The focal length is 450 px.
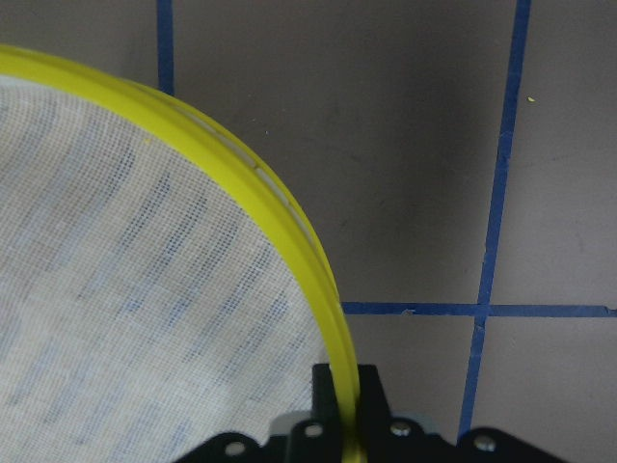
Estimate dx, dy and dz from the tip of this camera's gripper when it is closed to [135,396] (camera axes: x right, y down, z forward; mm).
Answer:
(-76, 2, 3)

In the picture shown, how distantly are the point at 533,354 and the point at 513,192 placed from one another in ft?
0.452

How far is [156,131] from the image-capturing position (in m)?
0.109

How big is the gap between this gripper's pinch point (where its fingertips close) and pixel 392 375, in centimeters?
21.5

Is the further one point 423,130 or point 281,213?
point 423,130

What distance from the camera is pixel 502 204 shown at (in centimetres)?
33.1

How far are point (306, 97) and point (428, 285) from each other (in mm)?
167

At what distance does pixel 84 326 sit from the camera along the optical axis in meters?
0.158

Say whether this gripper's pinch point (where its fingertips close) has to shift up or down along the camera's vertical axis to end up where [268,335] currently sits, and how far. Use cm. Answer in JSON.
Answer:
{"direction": "up", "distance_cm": 2.3}

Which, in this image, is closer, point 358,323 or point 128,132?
point 128,132

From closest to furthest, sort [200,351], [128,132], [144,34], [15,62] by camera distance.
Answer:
[15,62] → [128,132] → [200,351] → [144,34]

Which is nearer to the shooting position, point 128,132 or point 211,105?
point 128,132

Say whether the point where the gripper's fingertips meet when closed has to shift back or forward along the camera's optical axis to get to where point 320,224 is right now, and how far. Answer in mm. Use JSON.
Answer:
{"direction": "forward", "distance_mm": 166}

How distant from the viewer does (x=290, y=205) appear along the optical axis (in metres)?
0.131

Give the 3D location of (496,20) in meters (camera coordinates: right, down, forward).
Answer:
(0.123, -0.140, 0.300)

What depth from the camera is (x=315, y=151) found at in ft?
1.027

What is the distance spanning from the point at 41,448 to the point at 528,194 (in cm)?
32.7

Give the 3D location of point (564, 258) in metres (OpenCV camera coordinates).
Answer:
(0.194, 0.024, 0.345)

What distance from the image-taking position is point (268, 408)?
0.527 ft

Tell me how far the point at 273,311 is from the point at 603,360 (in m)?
0.344

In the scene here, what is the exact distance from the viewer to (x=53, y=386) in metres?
0.162

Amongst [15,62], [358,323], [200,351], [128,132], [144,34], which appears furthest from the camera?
[358,323]

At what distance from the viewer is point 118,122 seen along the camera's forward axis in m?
0.136

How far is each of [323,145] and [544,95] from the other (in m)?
0.160

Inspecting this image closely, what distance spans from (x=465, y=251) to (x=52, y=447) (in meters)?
0.281

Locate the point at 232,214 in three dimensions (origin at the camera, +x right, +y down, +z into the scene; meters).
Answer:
(-0.027, -0.005, 0.146)

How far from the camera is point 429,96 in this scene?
1.014ft
